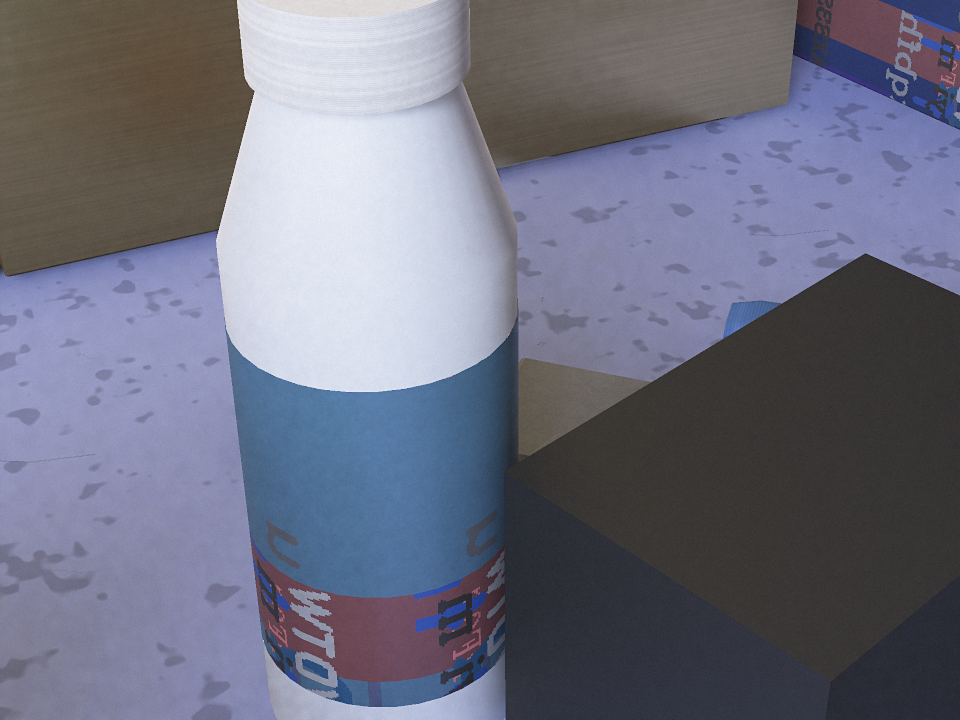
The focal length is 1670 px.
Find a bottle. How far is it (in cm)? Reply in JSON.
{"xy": [372, 360], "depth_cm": 22.3}
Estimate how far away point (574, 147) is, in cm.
43.7
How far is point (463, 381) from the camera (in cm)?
23.1
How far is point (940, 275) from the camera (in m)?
0.391
